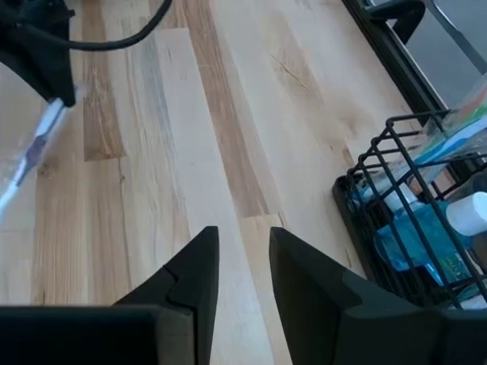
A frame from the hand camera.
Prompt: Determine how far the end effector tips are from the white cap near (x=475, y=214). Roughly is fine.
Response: About 17 centimetres from the white cap near (x=475, y=214).

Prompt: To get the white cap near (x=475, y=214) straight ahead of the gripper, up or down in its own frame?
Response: Shift down.

